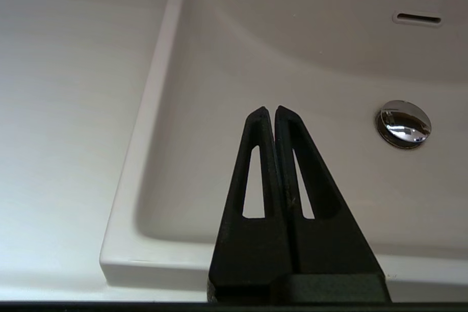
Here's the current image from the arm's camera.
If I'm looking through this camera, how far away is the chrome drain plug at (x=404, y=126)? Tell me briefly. Somewhere near 16.8 inches.
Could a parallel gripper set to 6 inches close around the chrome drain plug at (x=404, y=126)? Yep
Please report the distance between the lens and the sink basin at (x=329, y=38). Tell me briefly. 17.3 inches or so.
